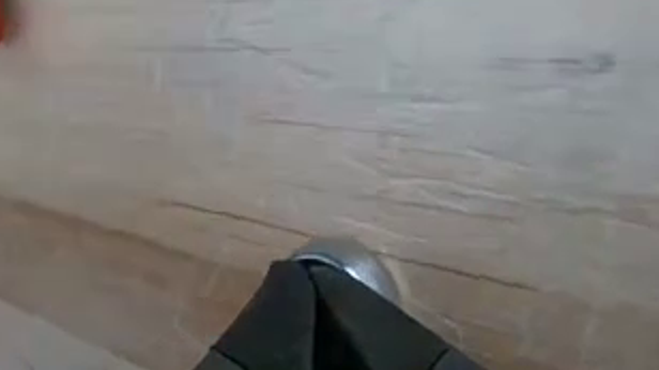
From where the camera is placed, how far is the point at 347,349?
80 millimetres

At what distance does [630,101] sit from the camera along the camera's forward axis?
0.07 m

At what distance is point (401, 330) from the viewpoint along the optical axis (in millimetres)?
80

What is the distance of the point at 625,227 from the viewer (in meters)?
0.07

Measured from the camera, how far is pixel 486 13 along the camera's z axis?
7.8cm

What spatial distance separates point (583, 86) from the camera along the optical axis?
0.07 m

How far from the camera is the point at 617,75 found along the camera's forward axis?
0.07 meters
